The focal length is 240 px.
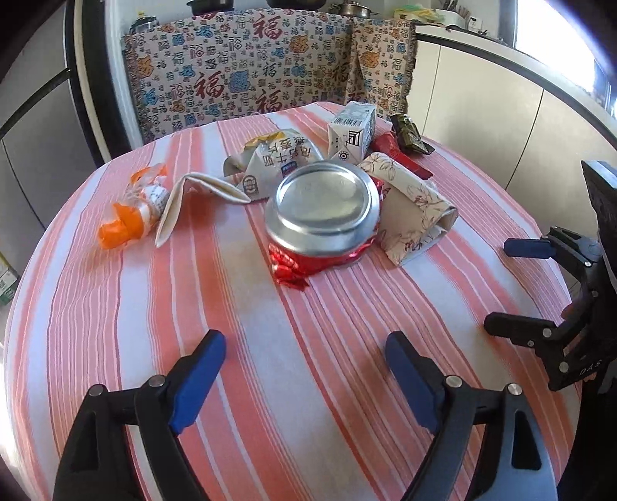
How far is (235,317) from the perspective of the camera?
0.124 meters

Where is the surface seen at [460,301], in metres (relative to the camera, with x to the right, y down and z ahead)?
(0.103, 0.023, 0.132)

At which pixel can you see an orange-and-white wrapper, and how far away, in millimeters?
(133,210), 133 millimeters

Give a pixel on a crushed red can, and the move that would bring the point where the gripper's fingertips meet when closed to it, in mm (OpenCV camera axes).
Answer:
(326, 219), offset (10, -56, -24)

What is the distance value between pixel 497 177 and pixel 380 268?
794 mm

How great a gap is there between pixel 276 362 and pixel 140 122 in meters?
0.979

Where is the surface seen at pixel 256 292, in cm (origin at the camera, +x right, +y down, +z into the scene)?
(-2.8, 1.4, 13.4)

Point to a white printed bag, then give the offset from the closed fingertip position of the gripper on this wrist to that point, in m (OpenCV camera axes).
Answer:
(278,162), offset (-0.020, -0.113, 0.034)

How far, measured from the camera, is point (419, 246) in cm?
15.1

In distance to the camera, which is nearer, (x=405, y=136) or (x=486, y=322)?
(x=486, y=322)

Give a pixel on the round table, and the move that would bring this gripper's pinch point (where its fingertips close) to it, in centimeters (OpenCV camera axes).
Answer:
[308, 385], offset (0.2, 2.2, -2.8)

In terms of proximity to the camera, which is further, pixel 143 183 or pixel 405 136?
pixel 405 136

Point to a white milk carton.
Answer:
(353,130)

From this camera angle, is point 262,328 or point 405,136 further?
point 405,136

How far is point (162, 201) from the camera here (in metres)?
0.162

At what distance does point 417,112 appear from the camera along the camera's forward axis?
0.735 meters

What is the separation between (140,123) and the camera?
1.995 ft

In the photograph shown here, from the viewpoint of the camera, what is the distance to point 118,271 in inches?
5.42

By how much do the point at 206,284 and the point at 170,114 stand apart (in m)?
0.903

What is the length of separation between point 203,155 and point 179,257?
0.537 ft

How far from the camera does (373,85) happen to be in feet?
2.564

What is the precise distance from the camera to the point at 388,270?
14.7 cm

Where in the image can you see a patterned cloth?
[251, 65]
